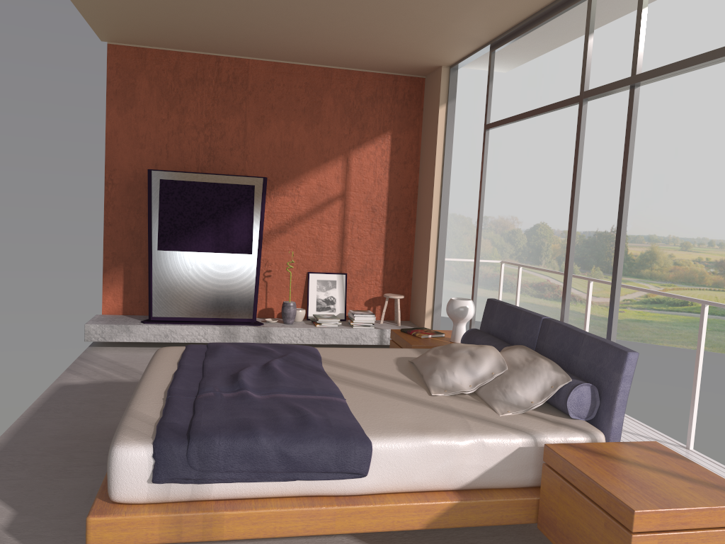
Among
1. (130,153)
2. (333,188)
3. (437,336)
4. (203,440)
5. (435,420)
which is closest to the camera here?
(203,440)

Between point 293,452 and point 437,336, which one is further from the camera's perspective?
point 437,336

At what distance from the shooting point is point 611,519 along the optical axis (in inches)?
89.4

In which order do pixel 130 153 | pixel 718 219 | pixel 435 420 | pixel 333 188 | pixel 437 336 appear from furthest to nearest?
pixel 718 219, pixel 333 188, pixel 130 153, pixel 437 336, pixel 435 420

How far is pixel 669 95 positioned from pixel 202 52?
1873 centimetres

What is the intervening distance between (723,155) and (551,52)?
6751 mm

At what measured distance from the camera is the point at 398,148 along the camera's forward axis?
734cm

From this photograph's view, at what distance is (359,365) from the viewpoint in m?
3.96

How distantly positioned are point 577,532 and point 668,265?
824 inches

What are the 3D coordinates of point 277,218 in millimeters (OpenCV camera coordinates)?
(-969, -607, 7128)

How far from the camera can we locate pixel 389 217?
7.41 m

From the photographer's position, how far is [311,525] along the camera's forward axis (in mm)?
2597

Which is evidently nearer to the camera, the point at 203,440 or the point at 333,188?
the point at 203,440

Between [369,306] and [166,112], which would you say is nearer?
[166,112]

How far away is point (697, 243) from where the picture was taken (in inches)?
814

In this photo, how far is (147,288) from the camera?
6.91 metres

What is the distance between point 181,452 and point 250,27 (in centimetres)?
439

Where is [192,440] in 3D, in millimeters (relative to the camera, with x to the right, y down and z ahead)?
(-684, 675, 2522)

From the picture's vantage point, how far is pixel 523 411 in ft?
10.3

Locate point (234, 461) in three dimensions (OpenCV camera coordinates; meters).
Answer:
(-0.52, 0.76, 2.53)

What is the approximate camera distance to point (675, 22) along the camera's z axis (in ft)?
67.7

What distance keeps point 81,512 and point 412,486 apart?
1.63m

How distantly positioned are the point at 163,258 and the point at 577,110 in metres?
19.2
